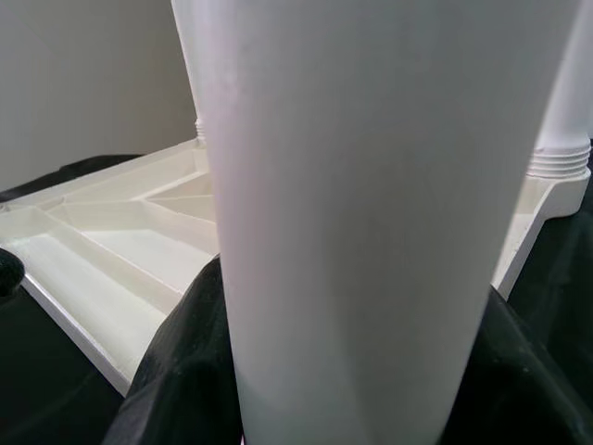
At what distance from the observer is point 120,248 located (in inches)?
14.42

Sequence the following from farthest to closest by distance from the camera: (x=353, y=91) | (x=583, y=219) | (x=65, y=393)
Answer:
(x=583, y=219) > (x=65, y=393) > (x=353, y=91)

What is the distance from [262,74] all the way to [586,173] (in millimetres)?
394

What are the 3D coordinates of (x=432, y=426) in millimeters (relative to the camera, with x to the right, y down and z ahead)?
(21, 32, 58)

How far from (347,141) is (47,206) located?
0.490 meters

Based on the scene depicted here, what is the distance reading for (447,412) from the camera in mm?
59

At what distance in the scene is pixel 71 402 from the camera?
0.704ft

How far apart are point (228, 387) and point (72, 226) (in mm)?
438

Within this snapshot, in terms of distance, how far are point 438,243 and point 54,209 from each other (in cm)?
48.9

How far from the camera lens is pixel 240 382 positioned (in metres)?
0.060

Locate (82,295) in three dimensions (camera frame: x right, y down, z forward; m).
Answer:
(-0.173, 0.060, 0.302)

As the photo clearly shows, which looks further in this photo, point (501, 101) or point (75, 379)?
point (75, 379)

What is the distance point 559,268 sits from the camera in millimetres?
282

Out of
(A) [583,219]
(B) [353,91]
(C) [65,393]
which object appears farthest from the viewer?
(A) [583,219]

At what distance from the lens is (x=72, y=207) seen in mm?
442

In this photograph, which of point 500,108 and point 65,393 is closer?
point 500,108

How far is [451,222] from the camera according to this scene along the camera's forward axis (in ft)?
0.173

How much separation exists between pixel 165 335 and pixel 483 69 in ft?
0.195

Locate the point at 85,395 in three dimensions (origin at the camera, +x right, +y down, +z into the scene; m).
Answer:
(-0.122, 0.101, 0.217)

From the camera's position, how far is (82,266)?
34.4 cm

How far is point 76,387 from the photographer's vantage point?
0.223 meters

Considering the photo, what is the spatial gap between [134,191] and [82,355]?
28.1 centimetres

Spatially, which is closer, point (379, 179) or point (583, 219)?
point (379, 179)
